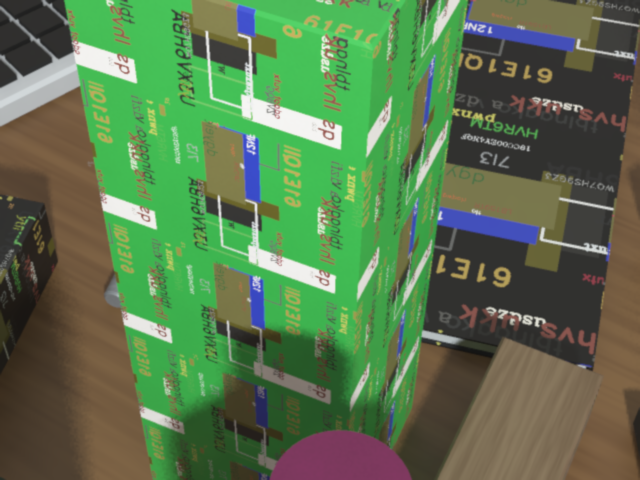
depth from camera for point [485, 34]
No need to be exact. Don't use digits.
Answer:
fifty-eight centimetres
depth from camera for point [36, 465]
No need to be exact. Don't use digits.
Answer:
forty-three centimetres
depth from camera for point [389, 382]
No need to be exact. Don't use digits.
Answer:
thirty-eight centimetres
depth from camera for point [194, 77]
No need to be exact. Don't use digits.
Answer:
twenty-six centimetres
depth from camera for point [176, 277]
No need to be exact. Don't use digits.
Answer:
thirty-two centimetres
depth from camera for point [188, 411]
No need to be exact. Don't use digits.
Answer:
thirty-eight centimetres
